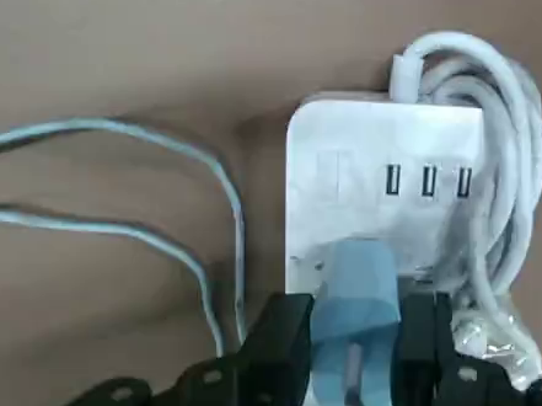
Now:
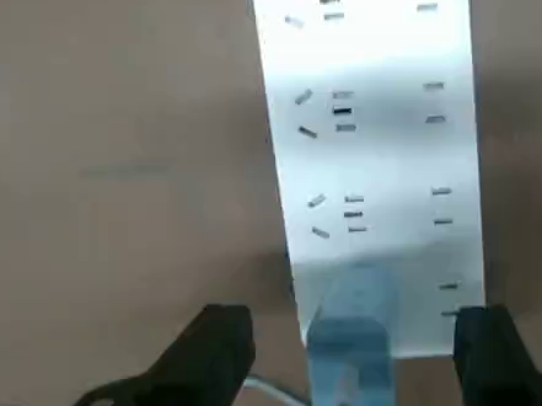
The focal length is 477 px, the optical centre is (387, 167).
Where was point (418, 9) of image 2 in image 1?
out of view
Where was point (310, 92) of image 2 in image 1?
out of view
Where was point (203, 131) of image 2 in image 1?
out of view
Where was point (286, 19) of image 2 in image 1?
out of view
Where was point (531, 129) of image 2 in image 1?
out of view
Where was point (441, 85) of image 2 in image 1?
out of view
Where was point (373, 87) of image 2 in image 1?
out of view
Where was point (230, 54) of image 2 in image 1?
out of view
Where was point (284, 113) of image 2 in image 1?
out of view
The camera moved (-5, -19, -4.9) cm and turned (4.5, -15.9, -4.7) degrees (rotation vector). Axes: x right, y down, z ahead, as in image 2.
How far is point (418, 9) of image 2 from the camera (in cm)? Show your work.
In image 1: out of view, so can't triangulate
Depth: about 17.9 cm
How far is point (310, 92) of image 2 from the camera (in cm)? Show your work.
In image 1: out of view, so can't triangulate
Depth: about 18.4 cm
